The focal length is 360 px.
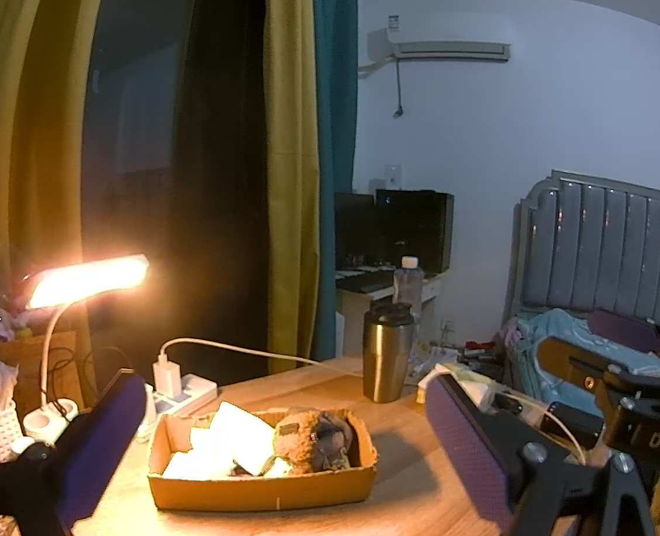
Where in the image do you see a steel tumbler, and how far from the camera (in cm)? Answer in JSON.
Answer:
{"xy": [388, 351], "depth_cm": 58.0}

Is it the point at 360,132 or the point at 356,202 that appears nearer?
the point at 356,202

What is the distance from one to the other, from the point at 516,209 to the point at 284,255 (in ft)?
5.303

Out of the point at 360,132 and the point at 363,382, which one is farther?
the point at 360,132

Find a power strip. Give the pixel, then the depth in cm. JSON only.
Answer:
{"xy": [189, 389], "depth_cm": 56.2}

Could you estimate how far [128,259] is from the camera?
1.075 feet

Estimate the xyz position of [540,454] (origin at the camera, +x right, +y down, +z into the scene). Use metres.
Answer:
(0.052, 0.043, 0.067)

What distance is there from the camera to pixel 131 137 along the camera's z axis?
0.875m

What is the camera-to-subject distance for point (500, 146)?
77.93 inches

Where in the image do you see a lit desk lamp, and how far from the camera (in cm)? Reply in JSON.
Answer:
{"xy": [87, 281], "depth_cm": 27.6}

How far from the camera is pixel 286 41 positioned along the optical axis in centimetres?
101.7

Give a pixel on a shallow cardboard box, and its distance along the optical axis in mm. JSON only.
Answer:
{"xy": [262, 489], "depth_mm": 322}

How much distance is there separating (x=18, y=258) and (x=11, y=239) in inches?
2.52

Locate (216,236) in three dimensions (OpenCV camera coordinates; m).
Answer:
(-0.372, -0.106, 1.135)

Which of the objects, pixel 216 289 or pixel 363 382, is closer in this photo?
pixel 363 382

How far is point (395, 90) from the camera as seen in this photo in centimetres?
218.4

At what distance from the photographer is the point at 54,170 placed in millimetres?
451

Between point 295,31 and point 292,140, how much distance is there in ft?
1.308

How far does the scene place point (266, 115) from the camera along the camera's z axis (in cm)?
105.5

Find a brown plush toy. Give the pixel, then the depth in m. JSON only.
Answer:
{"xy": [309, 436], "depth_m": 0.379}

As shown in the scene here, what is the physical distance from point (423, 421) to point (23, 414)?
64.3 centimetres

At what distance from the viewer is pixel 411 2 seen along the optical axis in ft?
6.392
